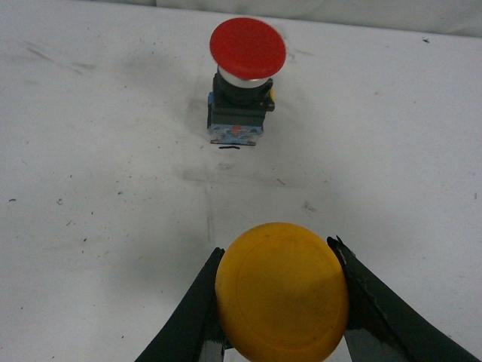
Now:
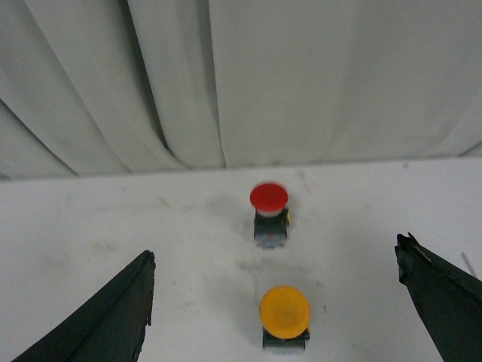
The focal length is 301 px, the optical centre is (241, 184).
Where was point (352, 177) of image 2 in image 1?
[355, 46]
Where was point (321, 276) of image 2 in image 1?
[310, 195]
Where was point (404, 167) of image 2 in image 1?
[424, 40]
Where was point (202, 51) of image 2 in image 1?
out of view
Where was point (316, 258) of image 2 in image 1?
[303, 166]
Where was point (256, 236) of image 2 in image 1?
[211, 125]
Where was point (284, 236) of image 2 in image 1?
[259, 128]
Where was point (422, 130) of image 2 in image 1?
out of view
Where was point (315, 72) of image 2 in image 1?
out of view
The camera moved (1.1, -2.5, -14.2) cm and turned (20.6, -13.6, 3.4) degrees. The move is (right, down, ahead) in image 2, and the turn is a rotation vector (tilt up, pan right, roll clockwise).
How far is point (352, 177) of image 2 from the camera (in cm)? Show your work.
In image 1: (355, 46)
Lens distortion: small
Without the rotation = (355, 46) rotated by (-20.6, 13.6, -3.4) degrees = (424, 146)
Parallax in x = 424 - 352 = 72 px
Pixels from centre = 424 - 241 = 183 px
Depth = (focal length * move right - pixels from centre * move ahead) / parallax = (301 * 1.1 - 183 * (-14.2)) / 72 = (331.1 - (-2598.6)) / 72 = 2929.7 / 72 = 40.7 cm
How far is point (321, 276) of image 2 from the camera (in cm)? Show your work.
In image 1: (310, 195)
Lens distortion: small
Without the rotation = (310, 195) rotated by (-20.6, 13.6, -3.4) degrees = (406, 310)
Parallax in x = 406 - 321 = 85 px
Pixels from centre = 406 - 241 = 165 px
Depth = (focal length * move right - pixels from centre * move ahead) / parallax = (301 * 1.1 - 165 * (-14.2)) / 85 = (331.1 - (-2343)) / 85 = 2674.1 / 85 = 31.5 cm
